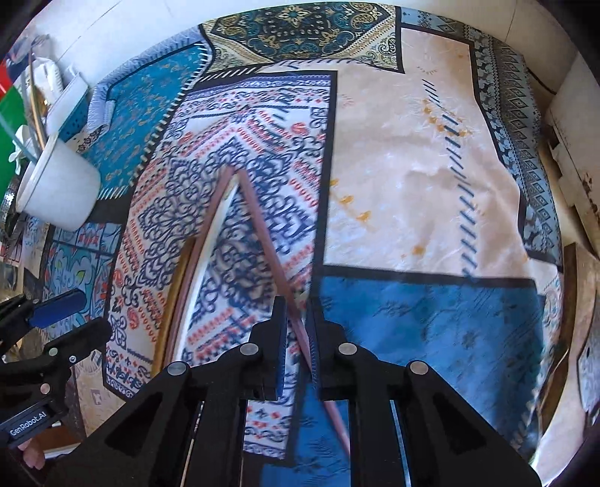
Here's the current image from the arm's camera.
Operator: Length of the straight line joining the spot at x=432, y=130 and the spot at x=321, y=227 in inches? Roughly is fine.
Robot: 5 inches
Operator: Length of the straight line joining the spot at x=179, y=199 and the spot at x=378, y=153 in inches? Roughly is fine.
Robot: 6 inches
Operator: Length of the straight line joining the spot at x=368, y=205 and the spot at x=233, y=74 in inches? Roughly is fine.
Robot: 9 inches
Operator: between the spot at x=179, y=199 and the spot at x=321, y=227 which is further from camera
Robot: the spot at x=179, y=199
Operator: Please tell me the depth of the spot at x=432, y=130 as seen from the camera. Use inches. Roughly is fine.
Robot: 6 inches
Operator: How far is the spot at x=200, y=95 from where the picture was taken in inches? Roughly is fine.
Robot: 8 inches
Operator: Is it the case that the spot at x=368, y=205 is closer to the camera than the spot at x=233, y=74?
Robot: yep
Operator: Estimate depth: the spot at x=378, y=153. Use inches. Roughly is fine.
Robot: 6 inches
